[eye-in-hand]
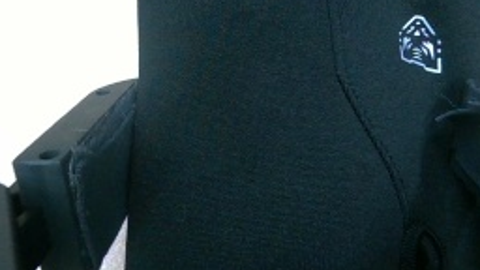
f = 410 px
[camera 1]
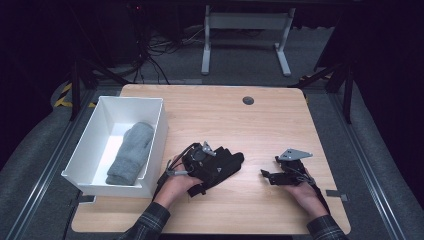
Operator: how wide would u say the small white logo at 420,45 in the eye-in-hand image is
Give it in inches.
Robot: Around 0.4 in.
